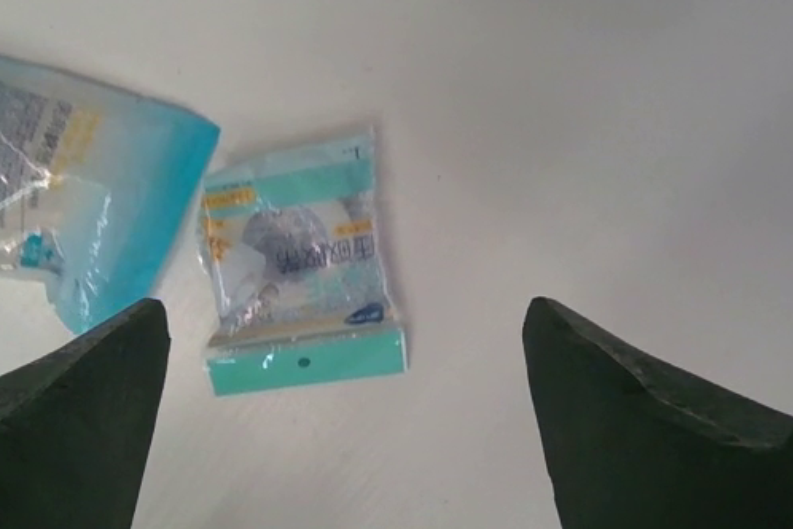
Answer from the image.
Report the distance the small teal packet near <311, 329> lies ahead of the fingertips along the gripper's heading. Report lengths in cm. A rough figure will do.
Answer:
6 cm
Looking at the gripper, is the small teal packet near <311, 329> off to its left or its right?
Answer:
left
